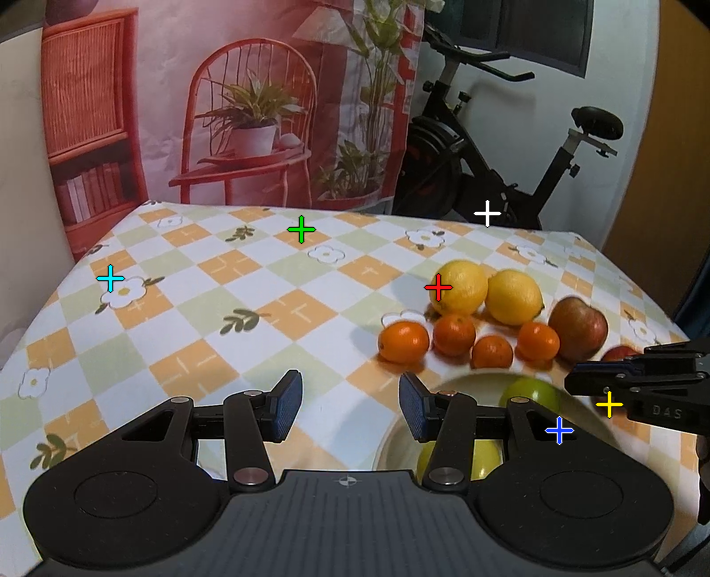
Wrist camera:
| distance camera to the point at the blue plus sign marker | 7 cm |
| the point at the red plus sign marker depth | 30 cm |
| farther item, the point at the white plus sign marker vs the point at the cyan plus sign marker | the point at the white plus sign marker |
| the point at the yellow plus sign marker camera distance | 23 cm |
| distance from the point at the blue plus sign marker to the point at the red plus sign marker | 24 cm |
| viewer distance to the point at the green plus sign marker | 45 cm |
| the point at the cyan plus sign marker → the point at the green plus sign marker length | 26 cm |
